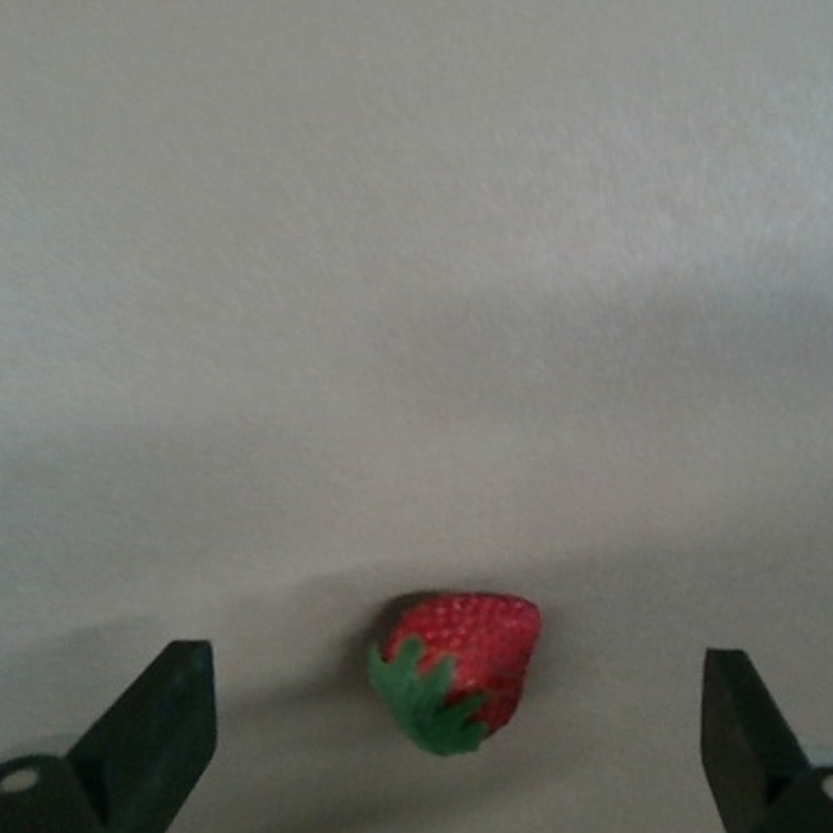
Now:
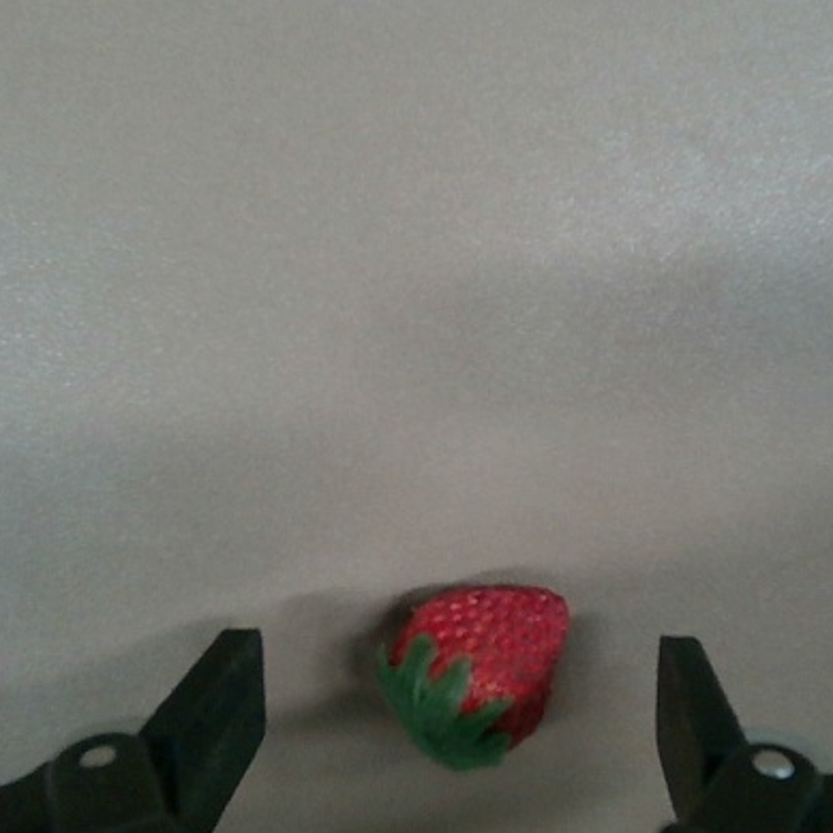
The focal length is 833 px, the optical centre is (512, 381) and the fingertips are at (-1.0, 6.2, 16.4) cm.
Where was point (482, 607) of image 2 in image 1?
[465, 612]
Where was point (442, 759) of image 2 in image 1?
[426, 744]
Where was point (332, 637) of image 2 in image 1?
[320, 626]
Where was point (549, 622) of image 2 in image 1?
[523, 626]
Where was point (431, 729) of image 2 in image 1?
[418, 718]
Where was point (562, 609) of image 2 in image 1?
[534, 615]
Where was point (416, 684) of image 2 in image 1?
[405, 677]
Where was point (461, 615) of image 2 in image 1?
[446, 619]
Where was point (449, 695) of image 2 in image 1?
[435, 689]
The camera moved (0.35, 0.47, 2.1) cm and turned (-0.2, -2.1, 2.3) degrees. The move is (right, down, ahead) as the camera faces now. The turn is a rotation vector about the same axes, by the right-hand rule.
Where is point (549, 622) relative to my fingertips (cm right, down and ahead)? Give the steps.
In image 1: (523, 626)
Lens distortion: small, but the point shifts too little to triangulate reliably
Depth by eye: about 16.0 cm
Right of the camera = (x - centre x) * depth / focal length = (549 - 512) * 16.0 / 833 = 0.7 cm
Down from the camera = (y - centre y) * depth / focal length = (622 - 381) * 16.0 / 833 = 4.6 cm
From the fingertips = (right, down, depth) - fingertips = (0.7, 4.6, 16.0) - (-1.0, 6.2, 16.4) = (1.7, -1.6, -0.4) cm
Between the fingers? maybe
